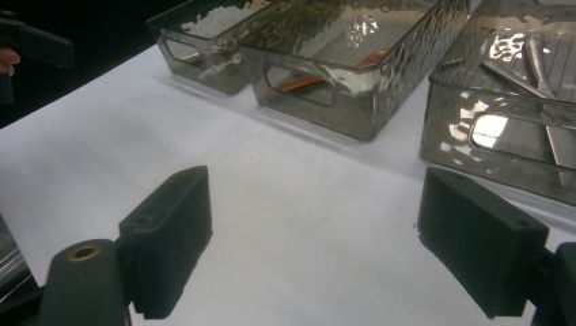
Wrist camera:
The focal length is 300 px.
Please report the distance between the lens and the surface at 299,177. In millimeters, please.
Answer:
roughly 264 mm
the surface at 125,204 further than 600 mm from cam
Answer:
no
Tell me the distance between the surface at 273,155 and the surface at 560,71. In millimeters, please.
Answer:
roughly 298 mm
